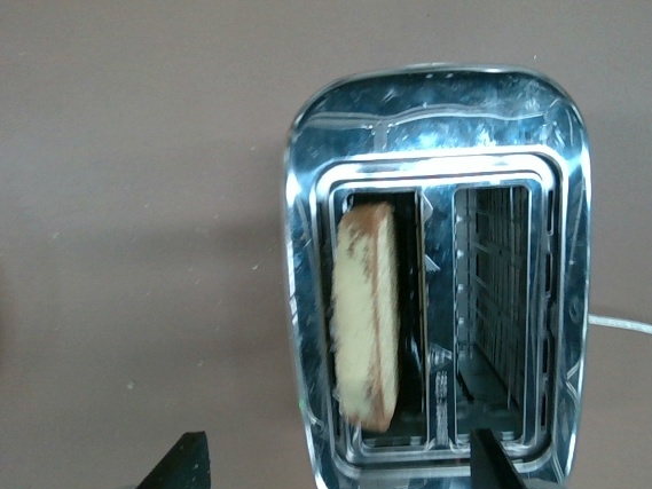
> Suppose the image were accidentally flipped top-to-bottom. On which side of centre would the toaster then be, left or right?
right
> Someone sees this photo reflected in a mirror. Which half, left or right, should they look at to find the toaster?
left
